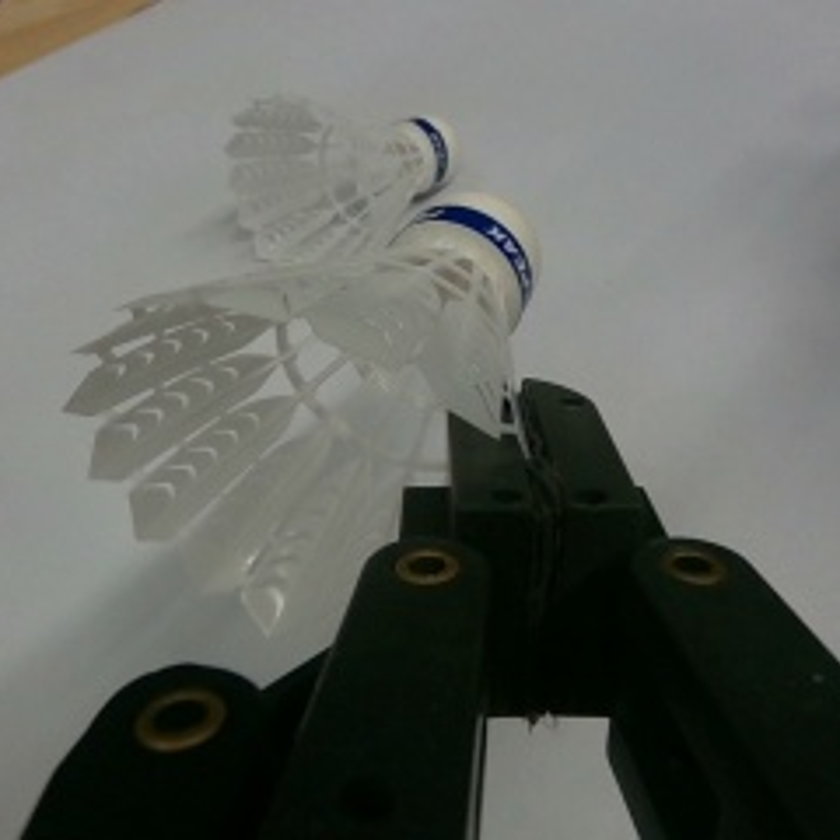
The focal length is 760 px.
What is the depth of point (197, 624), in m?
0.191
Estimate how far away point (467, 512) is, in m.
0.079
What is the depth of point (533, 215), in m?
0.280
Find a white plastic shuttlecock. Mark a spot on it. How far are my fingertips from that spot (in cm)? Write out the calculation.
Where the fingertips would meet: pixel (509, 471), depth ~ 11.4 cm
White plastic shuttlecock: pixel (327, 180), depth ~ 25.5 cm
Ahead = object depth - fingertip depth = 25.5 - 11.4 = 14.1 cm
Right of the fingertips ~ -4.9 cm
Down from the fingertips ~ -8.8 cm
Total distance = sqrt(ahead**2 + right**2 + down**2) = sqrt(14.1**2 + (-4.9)**2 + (-8.8)**2) = 17.3 cm
